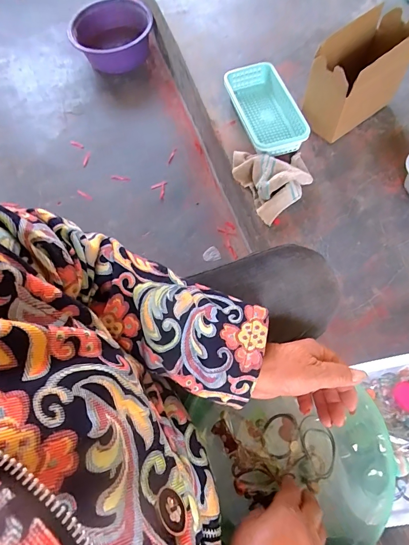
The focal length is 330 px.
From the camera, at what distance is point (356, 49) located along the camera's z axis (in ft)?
2.31

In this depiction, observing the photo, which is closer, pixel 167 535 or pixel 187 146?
pixel 167 535

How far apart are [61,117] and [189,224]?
630 millimetres

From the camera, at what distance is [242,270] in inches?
15.38

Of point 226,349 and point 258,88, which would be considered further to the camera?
point 258,88

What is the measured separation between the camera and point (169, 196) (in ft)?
3.23

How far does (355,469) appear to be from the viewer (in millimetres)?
487

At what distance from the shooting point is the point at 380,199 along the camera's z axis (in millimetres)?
717

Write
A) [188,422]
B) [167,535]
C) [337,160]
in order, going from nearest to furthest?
1. [167,535]
2. [188,422]
3. [337,160]

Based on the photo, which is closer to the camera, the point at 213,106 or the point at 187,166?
the point at 213,106

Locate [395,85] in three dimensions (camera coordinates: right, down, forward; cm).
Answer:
(41.6, -40.7, 70.9)

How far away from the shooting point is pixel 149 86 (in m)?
1.14

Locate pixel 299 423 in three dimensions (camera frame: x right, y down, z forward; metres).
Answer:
(0.125, 0.199, 0.429)

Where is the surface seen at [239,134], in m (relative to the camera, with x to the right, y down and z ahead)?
(0.084, -0.332, 0.783)

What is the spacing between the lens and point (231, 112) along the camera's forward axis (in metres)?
0.83

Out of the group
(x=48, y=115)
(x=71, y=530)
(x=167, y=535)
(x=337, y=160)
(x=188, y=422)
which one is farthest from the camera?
(x=48, y=115)

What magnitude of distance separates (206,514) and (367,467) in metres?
0.32

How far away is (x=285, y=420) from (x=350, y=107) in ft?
2.08

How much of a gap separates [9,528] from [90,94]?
127.9 centimetres

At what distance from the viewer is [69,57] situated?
1.20 metres

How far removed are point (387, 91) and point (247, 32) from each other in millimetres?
441

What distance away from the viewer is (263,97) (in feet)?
2.75

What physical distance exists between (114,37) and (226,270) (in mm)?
1263
